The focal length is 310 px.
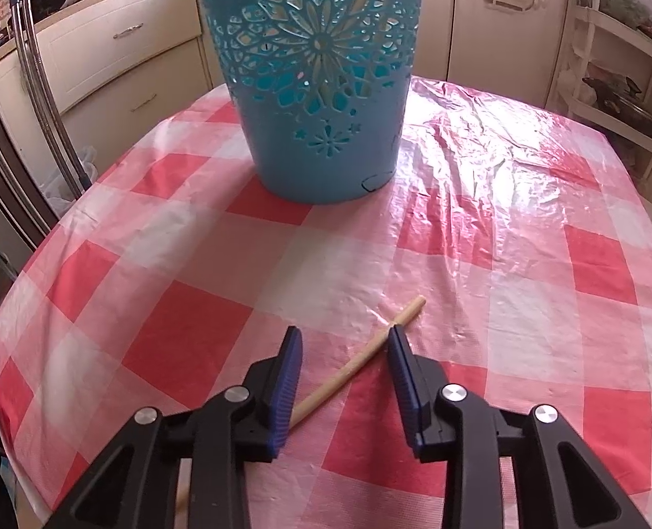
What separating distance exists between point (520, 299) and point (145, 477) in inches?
6.49

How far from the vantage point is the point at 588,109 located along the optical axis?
0.52 metres

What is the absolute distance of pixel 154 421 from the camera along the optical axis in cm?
6.5

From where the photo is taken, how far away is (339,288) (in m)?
0.15

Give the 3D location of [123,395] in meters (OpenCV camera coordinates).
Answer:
(-0.099, 0.063, 0.116)

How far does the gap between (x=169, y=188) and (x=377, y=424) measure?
215mm

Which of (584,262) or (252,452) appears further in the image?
(584,262)

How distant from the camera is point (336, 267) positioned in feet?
0.51

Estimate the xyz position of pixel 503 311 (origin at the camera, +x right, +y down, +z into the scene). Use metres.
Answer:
(0.085, 0.023, 0.129)

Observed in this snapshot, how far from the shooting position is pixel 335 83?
0.12 m

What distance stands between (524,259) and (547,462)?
0.420 feet

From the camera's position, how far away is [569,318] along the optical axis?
0.396 feet

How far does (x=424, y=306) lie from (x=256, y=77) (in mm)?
133

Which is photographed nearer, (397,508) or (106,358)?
(397,508)

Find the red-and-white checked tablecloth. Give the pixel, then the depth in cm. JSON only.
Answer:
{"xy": [521, 236], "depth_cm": 15.7}

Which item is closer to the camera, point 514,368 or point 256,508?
point 256,508

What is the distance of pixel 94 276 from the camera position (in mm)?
164

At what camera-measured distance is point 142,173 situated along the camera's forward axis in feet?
0.76
